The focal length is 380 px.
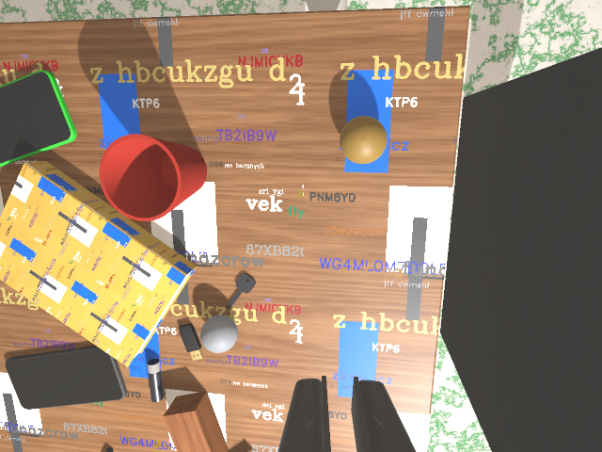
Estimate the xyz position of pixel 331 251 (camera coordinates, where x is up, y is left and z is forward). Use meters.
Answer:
(-0.027, -0.032, 0.397)

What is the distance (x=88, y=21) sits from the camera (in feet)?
1.239

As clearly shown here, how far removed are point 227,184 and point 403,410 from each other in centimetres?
31.6

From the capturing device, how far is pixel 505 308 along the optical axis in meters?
0.813

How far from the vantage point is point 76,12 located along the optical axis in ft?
4.267

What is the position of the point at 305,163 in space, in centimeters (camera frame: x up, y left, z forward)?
(6.2, -0.4, 38.0)

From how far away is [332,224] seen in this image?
0.391 meters

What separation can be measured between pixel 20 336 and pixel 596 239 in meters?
0.766

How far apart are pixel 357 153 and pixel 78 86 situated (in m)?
0.298

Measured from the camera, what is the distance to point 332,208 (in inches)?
15.23

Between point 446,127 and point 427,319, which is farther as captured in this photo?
point 427,319

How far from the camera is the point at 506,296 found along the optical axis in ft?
2.659

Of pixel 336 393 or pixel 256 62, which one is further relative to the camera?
pixel 336 393

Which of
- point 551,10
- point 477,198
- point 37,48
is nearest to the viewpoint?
point 37,48

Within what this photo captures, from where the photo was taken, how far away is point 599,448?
498mm

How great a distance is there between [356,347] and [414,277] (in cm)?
10.1

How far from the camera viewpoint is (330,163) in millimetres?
377
